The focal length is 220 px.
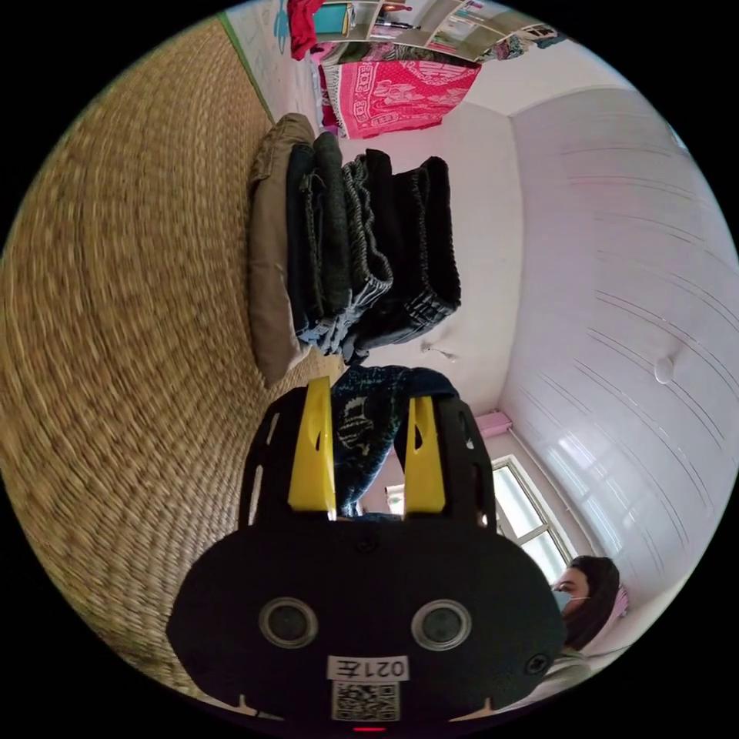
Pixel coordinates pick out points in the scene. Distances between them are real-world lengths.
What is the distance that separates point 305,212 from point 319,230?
33mm

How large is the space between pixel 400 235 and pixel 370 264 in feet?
0.189

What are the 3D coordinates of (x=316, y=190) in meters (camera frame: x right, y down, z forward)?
(-0.081, -0.252, 0.226)

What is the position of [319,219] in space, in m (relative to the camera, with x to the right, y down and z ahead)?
(-0.075, -0.208, 0.242)

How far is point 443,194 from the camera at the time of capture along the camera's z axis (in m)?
0.215

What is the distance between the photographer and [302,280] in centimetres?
25.5

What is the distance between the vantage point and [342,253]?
246 millimetres

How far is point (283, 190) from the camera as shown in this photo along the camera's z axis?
20.5 cm

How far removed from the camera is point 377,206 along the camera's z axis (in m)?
0.249

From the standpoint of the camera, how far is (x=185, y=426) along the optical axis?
10.7cm

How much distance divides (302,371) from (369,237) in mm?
291

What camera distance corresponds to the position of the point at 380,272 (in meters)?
0.248

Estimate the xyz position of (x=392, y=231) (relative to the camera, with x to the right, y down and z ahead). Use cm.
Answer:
(2.2, -18.7, 24.6)

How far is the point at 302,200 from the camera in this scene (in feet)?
0.717

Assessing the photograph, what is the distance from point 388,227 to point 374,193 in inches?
2.67

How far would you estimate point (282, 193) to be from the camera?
20.5cm
